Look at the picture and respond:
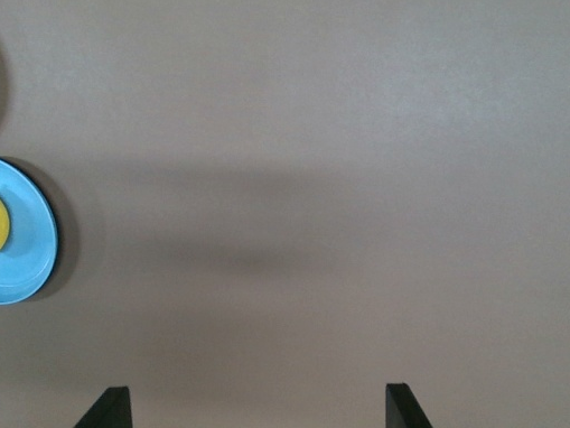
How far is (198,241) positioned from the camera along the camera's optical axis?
0.536 m

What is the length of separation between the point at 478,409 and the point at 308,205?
33.3 cm

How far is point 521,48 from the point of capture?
1.462ft

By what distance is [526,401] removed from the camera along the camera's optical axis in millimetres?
515

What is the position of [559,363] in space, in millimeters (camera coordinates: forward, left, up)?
(500, -326, -177)

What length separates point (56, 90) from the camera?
0.526 meters

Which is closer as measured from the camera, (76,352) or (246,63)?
(246,63)

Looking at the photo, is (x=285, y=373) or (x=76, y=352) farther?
(x=76, y=352)

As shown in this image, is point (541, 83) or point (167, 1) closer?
point (541, 83)

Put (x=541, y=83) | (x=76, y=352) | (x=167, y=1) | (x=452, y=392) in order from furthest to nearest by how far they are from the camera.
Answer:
(x=76, y=352)
(x=452, y=392)
(x=167, y=1)
(x=541, y=83)

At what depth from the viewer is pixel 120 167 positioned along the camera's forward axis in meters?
0.533

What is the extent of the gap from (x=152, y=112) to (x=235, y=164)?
0.377 feet

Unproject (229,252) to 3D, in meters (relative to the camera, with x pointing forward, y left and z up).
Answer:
(0.533, 0.069, -0.048)

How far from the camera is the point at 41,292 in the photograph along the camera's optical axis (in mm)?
583

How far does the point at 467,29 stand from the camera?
1.475 ft

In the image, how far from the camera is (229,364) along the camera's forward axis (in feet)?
1.847

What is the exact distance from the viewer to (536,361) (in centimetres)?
50.4

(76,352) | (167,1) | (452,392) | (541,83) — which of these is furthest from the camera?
(76,352)

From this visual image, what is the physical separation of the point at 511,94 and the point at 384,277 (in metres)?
0.240

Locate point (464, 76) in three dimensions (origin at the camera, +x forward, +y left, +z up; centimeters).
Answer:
(45.8, -18.8, 14.4)

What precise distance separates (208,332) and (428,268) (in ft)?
0.941

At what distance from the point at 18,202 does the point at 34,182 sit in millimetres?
33

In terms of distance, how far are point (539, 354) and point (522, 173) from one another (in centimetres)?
21.9
